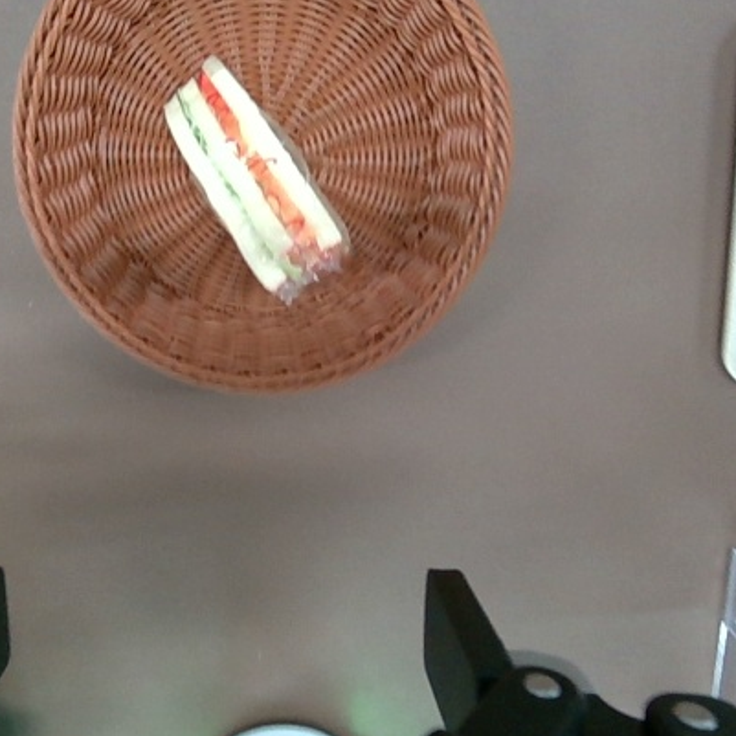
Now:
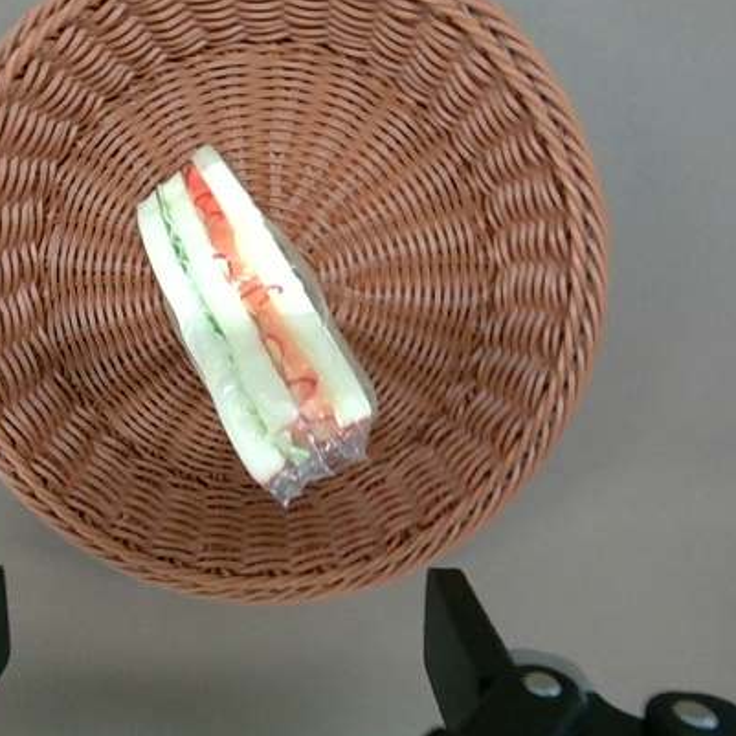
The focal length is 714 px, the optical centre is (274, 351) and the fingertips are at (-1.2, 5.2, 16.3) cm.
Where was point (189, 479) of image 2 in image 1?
[219, 312]
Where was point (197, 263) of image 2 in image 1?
[214, 146]
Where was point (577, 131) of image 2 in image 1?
[484, 25]
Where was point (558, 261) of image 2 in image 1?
[477, 125]
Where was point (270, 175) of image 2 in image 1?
[261, 74]
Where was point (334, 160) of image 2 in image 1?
[308, 59]
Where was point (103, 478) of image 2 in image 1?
[156, 314]
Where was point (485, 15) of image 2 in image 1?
out of view
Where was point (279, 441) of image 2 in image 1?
[282, 262]
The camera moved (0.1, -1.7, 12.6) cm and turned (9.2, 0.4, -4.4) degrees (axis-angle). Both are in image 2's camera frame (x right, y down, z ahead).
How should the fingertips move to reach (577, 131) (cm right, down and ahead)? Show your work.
Same point in image 1: (484, 25)
Lens distortion: small
Without the rotation = (484, 25) rotated by (-9.2, -0.4, 4.4) degrees = (486, 171)
Disparity in x = 486 - 577 = -91 px
Pixels from centre = 486 - 274 = 212 px
Depth = (focal length · move right - pixels from centre · move ahead) / disparity = (714 · 0.1 - 212 · 12.6) / (-91) = (71.4 - 2671.2) / (-91) = -2599.8 / (-91) = 28.6 cm
Right of the camera = (x - centre x) · depth / focal length = (577 - 274) · 28.6 / 714 = 12.1 cm
Down from the camera = (y - centre y) · depth / focal length = (131 - 351) · 28.6 / 714 = -8.8 cm
From the fingertips = (right, down, depth) - fingertips = (12.1, -8.8, 28.6) - (-1.2, 5.2, 16.3) = (13.3, -14.0, 12.3) cm
If I closed now, would that point be between the fingertips? no
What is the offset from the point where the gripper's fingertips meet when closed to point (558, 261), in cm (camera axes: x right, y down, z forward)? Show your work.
Same point in image 1: (477, 125)
Lens distortion: small
Without the rotation = (477, 125) rotated by (-9.2, -0.4, 4.4) degrees = (476, 261)
Disparity in x = 476 - 558 = -82 px
Pixels from centre = 476 - 274 = 202 px
Depth = (focal length · move right - pixels from centre · move ahead) / disparity = (714 · 0.1 - 202 · 12.6) / (-82) = (71.4 - 2545.2) / (-82) = -2473.8 / (-82) = 30.2 cm
Right of the camera = (x - centre x) · depth / focal length = (558 - 274) · 30.2 / 714 = 12.0 cm
Down from the camera = (y - centre y) · depth / focal length = (261 - 351) · 30.2 / 714 = -3.8 cm
From the fingertips = (right, down, depth) - fingertips = (12.0, -3.8, 30.2) - (-1.2, 5.2, 16.3) = (13.2, -9.0, 13.9) cm
If I closed now, would that point be between the fingertips? no
